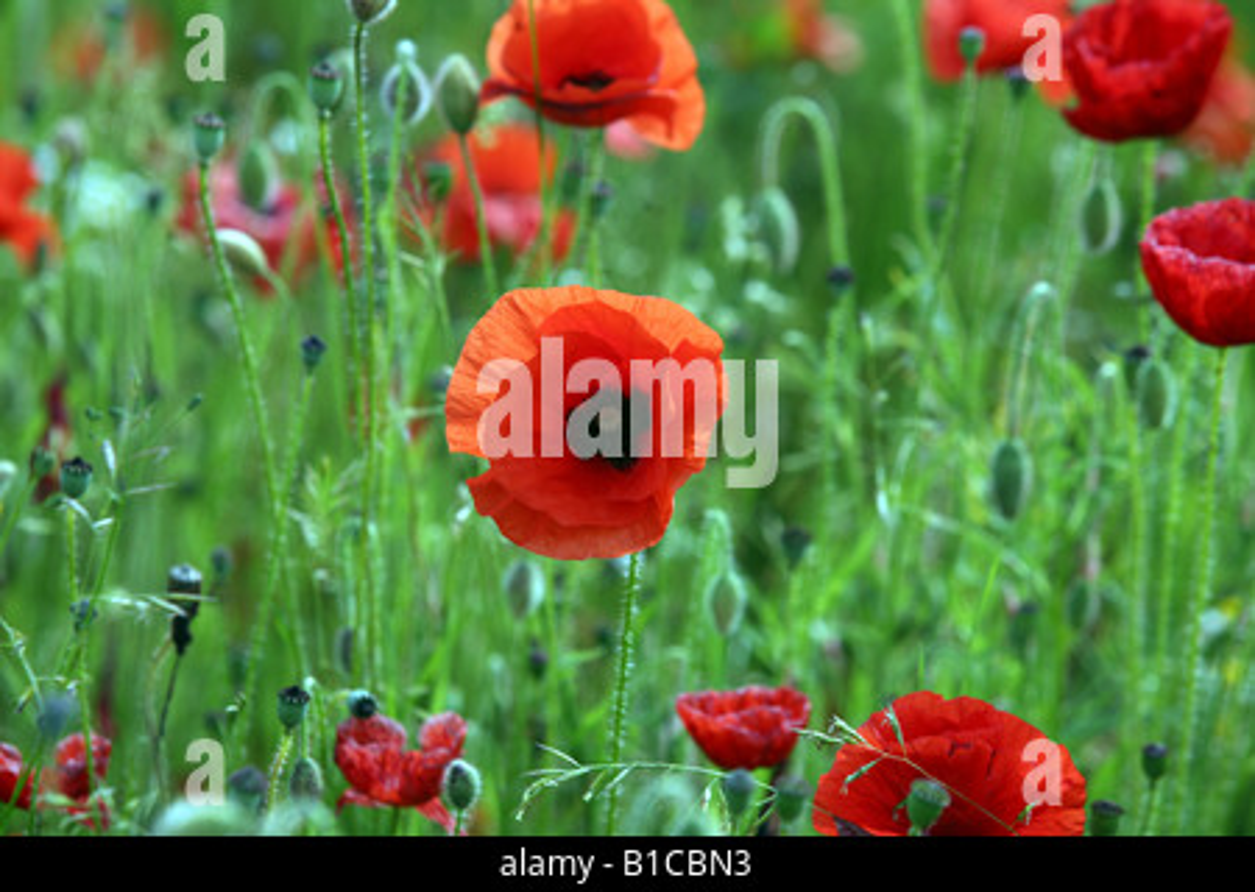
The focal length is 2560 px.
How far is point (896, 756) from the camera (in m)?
0.625
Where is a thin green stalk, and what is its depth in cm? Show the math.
Location: (1197, 617)
Edges: (1181, 829), (1220, 349)
Size in the image = √((1220 − 1181)² + (829 − 349)²) = 482 px
Actual size ≈ 14.2 cm
Distance = focal length × actual size / size in the image = 2560 × 14.2 / 482 = 75.4 cm
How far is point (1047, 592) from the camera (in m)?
0.862
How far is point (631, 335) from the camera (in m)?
0.634
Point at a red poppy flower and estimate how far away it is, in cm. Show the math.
Location: (612, 397)
Edges: (511, 539), (653, 299)
Size in the image = √((653 − 511)² + (539 − 299)²) = 279 px
Actual size ≈ 6.9 cm
Distance = focal length × actual size / size in the image = 2560 × 6.9 / 279 = 63.3 cm
